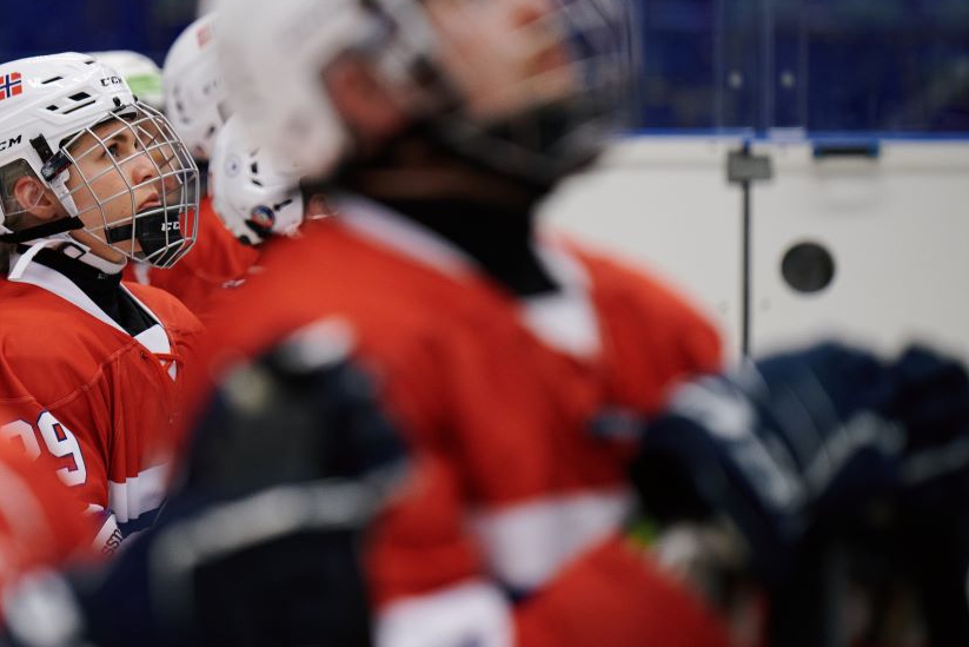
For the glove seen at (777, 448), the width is 0.20 meters.
